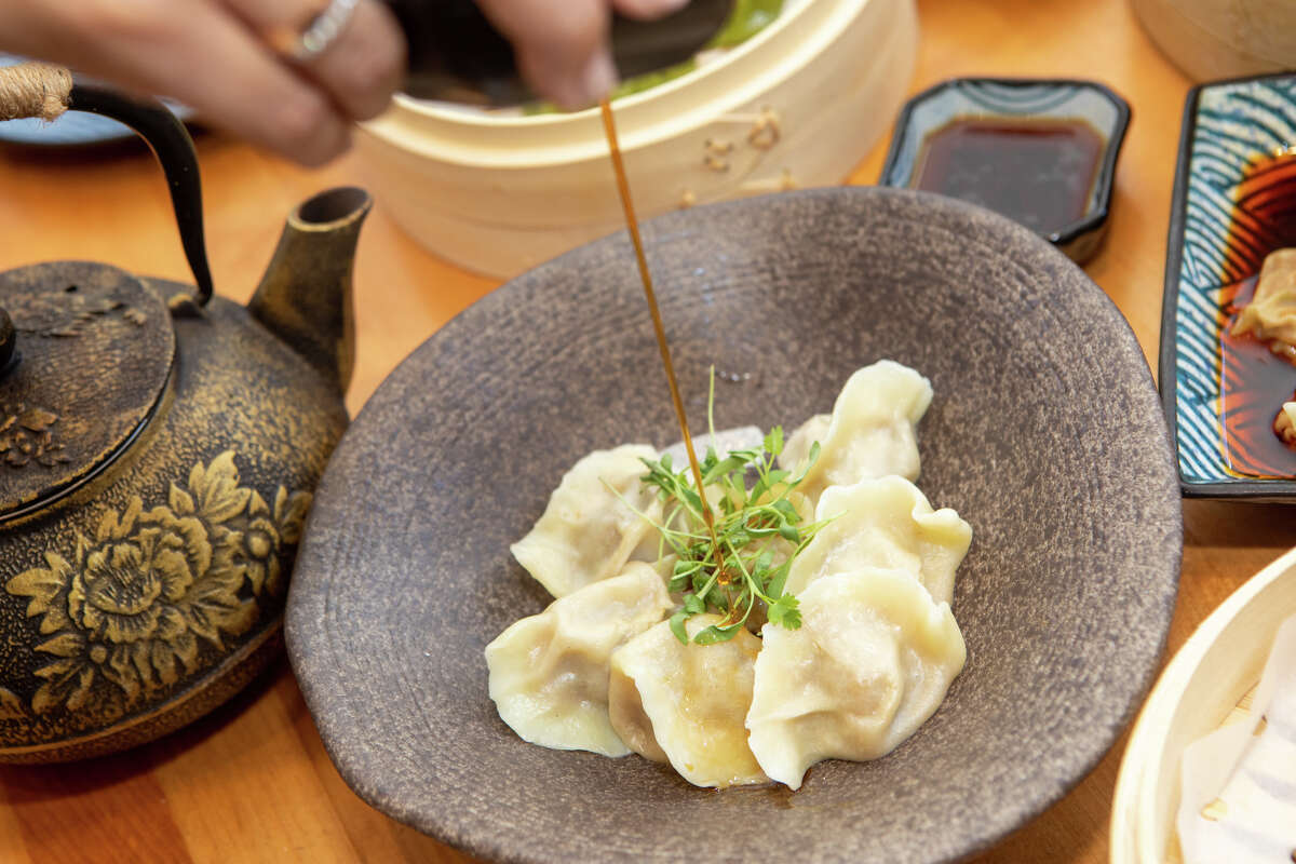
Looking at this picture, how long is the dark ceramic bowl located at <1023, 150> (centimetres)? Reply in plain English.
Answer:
8.5 cm end to end.
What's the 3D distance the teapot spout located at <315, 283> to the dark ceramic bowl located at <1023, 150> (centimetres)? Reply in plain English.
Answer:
Best guess: 27.4 cm.
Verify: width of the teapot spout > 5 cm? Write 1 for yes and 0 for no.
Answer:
0
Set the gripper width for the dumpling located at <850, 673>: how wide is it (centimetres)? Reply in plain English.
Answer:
That'd be about 6.8 cm.
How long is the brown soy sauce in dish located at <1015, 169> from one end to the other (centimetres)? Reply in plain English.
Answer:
Maybe 6.7 cm.
